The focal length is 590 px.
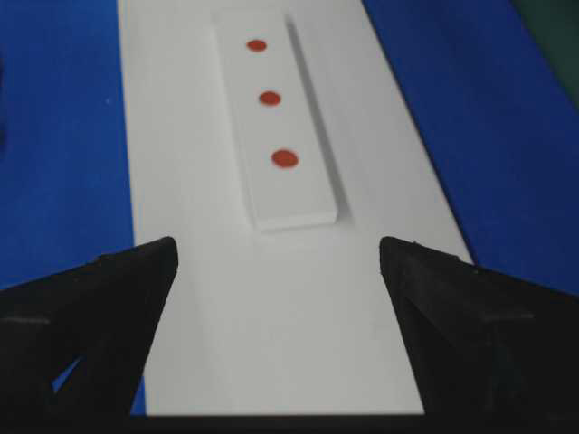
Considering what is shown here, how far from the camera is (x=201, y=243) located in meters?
0.398

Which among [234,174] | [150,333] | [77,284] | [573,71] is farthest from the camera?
[573,71]

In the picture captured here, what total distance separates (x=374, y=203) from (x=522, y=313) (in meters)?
0.333

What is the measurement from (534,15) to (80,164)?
0.430 metres

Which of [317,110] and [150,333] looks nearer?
[150,333]

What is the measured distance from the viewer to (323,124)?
466 mm

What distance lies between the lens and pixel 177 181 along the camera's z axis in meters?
0.427

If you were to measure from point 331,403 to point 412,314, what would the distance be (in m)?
0.217

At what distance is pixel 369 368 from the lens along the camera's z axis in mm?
353

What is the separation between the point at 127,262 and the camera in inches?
4.93

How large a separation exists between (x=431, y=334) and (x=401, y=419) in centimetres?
6.6

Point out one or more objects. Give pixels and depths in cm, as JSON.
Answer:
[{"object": "strip", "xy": [289, 203], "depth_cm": 40.6}]

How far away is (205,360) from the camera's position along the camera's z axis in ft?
1.157

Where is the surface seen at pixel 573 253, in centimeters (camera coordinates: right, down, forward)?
(19.9, 2.0, 40.7)

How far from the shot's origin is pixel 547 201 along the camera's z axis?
433mm

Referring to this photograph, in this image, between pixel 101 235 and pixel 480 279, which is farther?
pixel 101 235

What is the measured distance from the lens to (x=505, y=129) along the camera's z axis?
18.58 inches

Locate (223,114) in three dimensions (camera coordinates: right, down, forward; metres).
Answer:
(-0.050, -0.088, 0.468)
